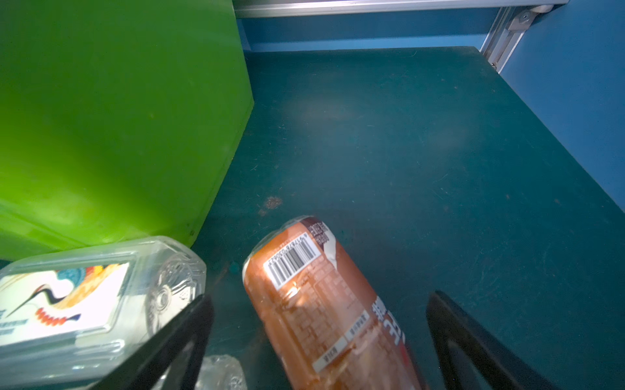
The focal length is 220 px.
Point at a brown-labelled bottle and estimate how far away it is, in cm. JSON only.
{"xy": [314, 304], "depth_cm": 9.9}
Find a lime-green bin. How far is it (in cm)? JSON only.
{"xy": [111, 118], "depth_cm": 10.4}
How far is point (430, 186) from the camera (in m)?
0.206
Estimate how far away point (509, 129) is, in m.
0.246
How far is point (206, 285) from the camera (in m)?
0.162
